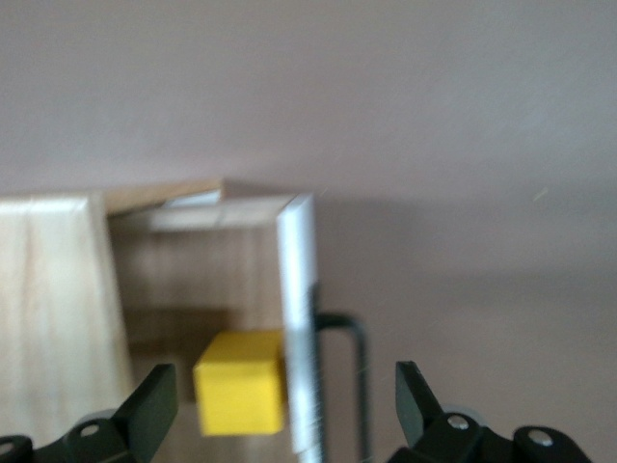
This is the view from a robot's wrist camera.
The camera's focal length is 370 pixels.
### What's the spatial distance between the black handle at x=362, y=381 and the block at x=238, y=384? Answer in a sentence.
The 3D distance between the black handle at x=362, y=381 and the block at x=238, y=384 comes to 9.3 cm.

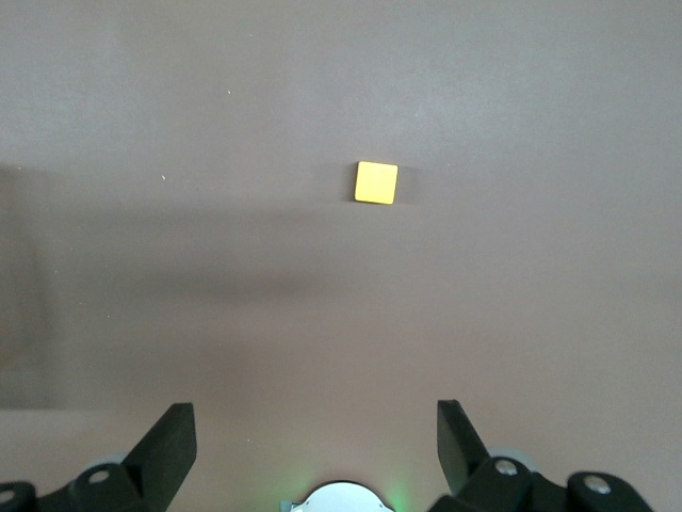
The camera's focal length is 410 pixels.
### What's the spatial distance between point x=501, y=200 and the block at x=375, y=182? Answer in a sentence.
The 3D distance between point x=501, y=200 and the block at x=375, y=182 comes to 18.7 cm.

